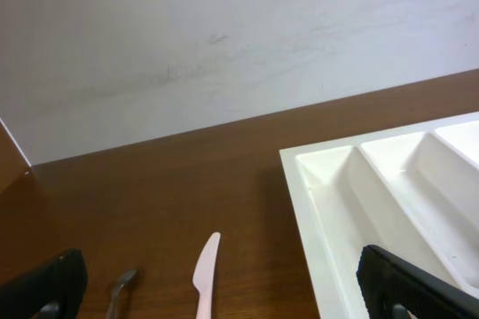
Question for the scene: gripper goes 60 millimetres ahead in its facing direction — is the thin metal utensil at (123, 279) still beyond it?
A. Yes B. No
A. Yes
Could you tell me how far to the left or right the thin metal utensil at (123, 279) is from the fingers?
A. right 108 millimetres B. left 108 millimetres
B. left 108 millimetres
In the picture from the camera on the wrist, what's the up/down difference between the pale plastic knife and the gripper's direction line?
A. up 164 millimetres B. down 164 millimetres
B. down 164 millimetres
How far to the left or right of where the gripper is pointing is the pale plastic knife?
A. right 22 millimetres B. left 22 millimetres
B. left 22 millimetres
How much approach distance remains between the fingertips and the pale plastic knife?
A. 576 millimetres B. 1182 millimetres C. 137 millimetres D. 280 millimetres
C. 137 millimetres
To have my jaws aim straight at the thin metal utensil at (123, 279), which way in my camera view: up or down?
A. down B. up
A. down
